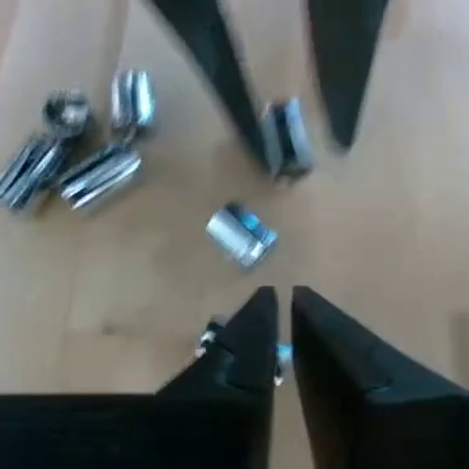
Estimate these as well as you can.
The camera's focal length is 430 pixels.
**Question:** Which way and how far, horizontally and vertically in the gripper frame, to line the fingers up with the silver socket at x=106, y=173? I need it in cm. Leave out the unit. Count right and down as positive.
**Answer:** [-6.0, -2.4]

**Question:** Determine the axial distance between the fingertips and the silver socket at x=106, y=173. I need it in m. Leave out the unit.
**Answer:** 0.043

